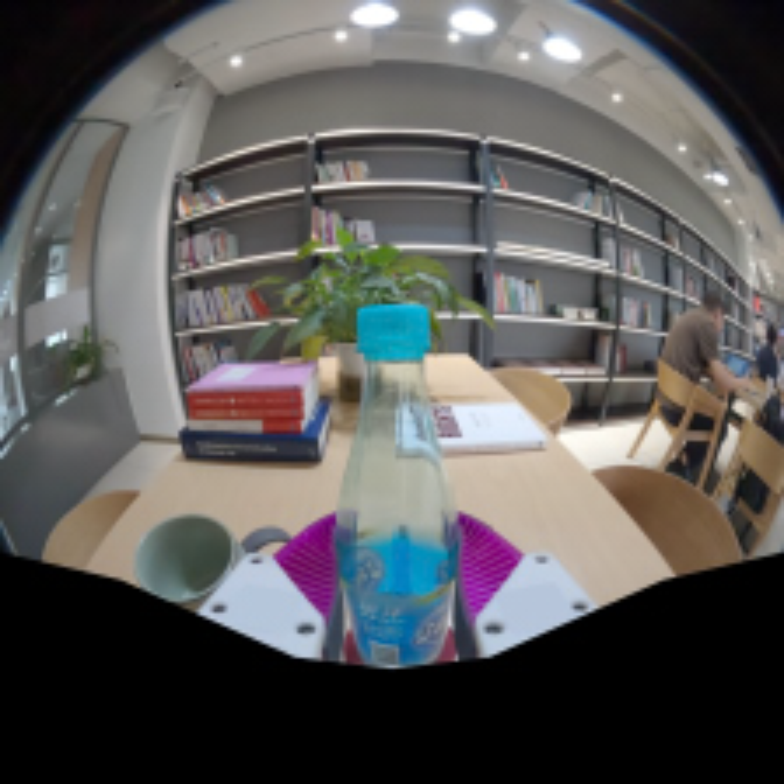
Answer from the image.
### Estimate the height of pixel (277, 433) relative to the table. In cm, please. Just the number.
4.9

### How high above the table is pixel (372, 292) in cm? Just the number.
23.8

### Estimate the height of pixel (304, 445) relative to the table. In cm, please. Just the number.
3.4

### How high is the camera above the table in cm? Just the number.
24.5

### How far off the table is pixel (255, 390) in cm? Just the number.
11.4

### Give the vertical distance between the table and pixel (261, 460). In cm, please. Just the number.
0.0

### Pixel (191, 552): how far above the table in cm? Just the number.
5.1

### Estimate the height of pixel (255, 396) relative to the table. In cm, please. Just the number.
10.5

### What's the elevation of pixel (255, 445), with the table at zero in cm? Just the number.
3.3

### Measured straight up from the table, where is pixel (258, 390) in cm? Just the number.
11.4

